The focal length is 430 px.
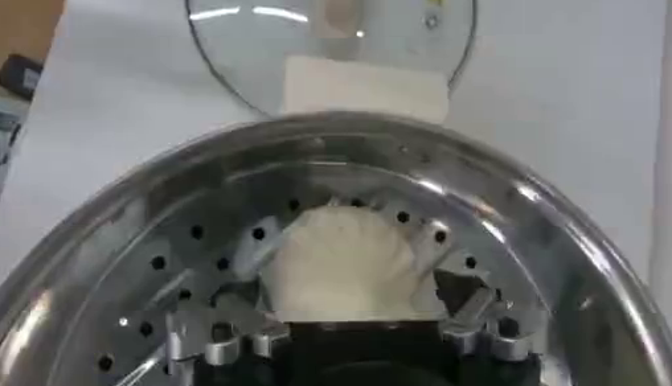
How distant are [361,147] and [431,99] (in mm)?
42

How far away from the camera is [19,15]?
3.607ft

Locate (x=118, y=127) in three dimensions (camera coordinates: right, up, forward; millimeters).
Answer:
(-194, 58, 378)

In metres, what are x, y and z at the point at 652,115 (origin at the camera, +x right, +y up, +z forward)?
(0.325, 0.079, 0.440)

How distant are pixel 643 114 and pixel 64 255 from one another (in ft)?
1.680

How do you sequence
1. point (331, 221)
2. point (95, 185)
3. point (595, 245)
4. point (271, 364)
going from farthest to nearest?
point (95, 185), point (331, 221), point (595, 245), point (271, 364)

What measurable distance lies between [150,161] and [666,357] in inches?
8.68

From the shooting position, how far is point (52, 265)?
154 mm

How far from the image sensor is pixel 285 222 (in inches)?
9.28

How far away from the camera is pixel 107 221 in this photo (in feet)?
0.530

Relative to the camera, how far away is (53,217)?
1.187 ft

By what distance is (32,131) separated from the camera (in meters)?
0.370

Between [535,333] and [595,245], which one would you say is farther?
[595,245]

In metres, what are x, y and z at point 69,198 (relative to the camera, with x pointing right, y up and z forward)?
(-0.229, -0.005, 0.365)

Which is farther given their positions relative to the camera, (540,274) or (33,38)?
(33,38)

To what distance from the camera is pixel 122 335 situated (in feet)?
0.711

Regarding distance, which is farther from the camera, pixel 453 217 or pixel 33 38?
pixel 33 38

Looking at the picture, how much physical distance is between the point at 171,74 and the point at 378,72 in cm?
25.8

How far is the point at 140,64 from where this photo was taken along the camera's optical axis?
1.275 ft

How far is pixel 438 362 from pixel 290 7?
36.9 centimetres

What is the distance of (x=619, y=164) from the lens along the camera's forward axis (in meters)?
0.428

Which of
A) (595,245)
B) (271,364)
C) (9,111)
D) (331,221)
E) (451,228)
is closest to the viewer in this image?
(271,364)

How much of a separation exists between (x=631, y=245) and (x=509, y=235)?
0.286m
